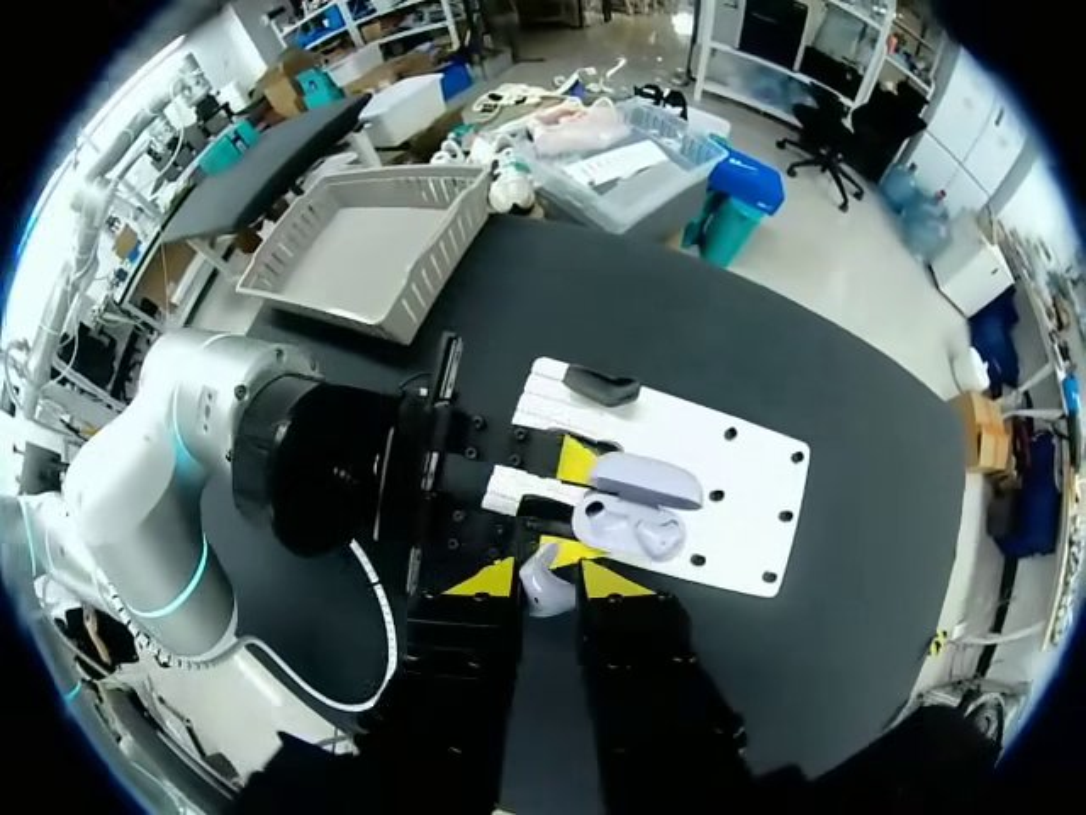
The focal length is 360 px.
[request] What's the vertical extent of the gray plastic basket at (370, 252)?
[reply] It stands 0.080 m high.
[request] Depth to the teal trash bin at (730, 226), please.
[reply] Approximately 1.012 m.
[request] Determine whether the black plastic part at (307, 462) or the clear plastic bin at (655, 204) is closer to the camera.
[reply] The black plastic part sits closer.
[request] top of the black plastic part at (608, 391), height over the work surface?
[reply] It reaches 0.042 m.
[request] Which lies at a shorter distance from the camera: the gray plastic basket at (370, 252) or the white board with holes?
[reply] The white board with holes is closer.
